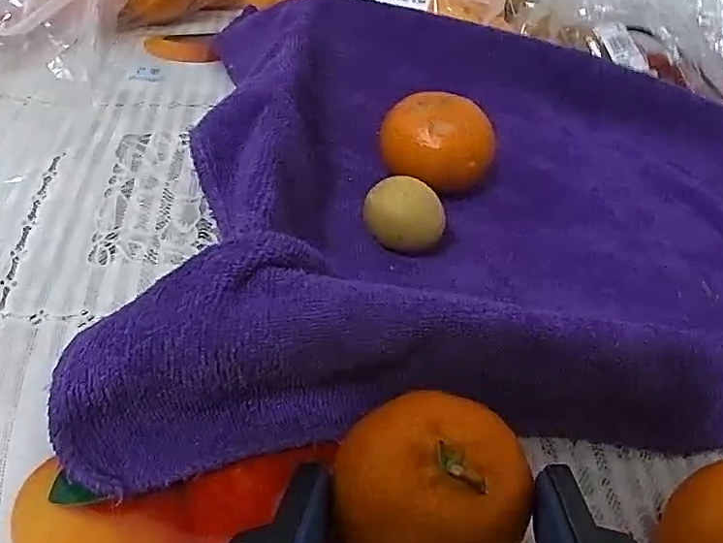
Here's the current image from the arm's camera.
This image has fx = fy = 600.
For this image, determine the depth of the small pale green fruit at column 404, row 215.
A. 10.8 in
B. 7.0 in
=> B
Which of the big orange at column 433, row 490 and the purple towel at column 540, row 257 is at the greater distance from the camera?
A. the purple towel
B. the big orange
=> A
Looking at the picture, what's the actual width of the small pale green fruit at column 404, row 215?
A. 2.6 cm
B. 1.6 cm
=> A
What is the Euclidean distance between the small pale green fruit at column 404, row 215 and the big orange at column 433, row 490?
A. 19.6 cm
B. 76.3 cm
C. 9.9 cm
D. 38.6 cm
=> C
